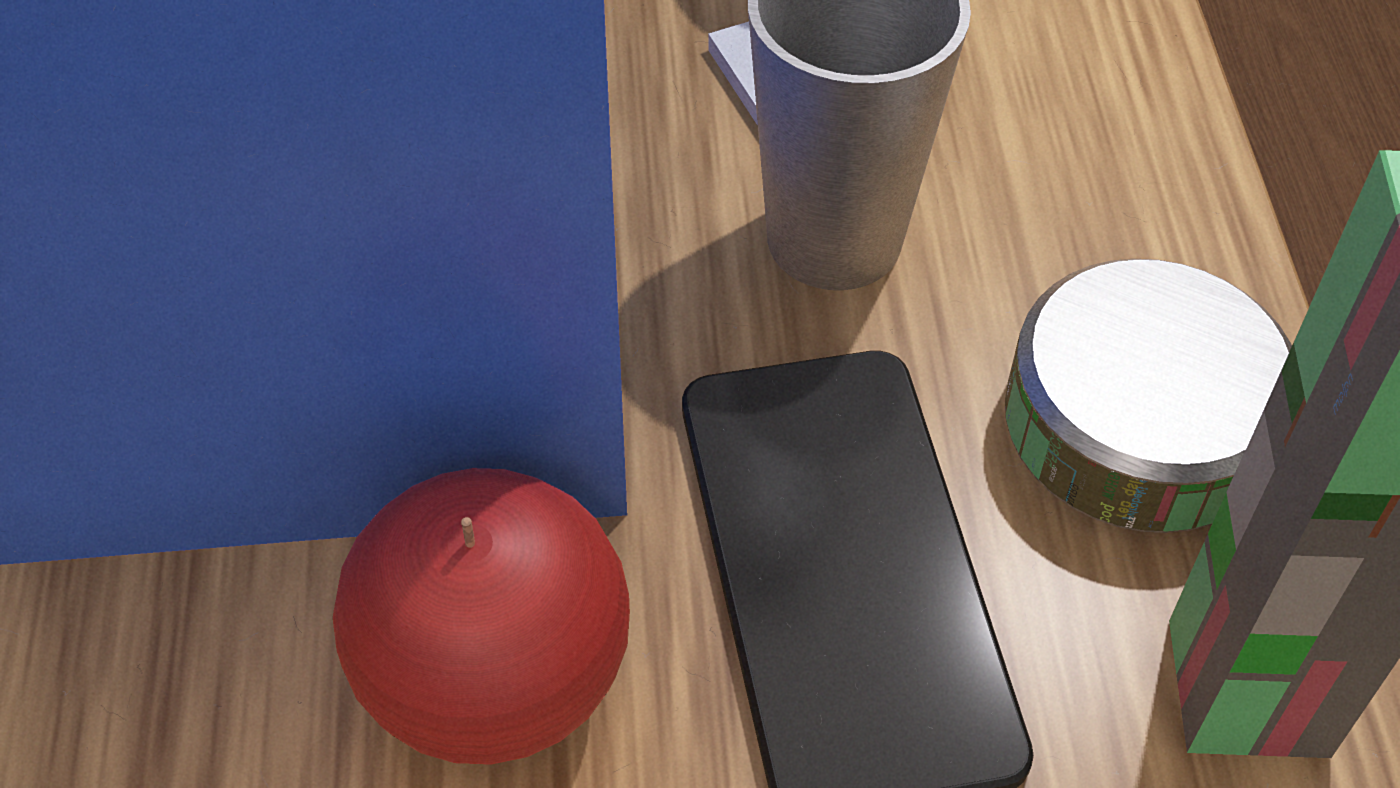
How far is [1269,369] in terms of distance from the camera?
1.744 ft

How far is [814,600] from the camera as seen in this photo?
514 mm

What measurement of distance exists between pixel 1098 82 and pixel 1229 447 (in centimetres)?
19.1

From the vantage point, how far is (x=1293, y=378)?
413 millimetres

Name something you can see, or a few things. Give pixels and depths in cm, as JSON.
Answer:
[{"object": "can", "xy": [1141, 390], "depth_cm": 52.7}, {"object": "cup", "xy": [848, 126], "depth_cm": 52.2}]

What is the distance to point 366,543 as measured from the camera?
462mm

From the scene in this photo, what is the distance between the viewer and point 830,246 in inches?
22.57

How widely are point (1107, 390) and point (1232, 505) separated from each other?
0.248 feet

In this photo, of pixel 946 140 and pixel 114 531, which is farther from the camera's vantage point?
pixel 946 140

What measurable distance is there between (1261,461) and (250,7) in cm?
25.8

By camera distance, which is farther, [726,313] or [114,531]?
[726,313]

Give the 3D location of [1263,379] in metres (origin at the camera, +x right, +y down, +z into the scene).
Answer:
(0.167, -0.004, 0.529)

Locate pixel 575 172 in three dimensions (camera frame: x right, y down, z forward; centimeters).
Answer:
(-2.9, -5.2, 41.9)

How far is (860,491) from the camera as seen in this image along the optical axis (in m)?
0.537

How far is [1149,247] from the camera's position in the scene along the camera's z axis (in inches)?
23.88

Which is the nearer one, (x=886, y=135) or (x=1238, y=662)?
(x=1238, y=662)

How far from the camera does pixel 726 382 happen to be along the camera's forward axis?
0.561 metres

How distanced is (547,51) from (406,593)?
14.3cm
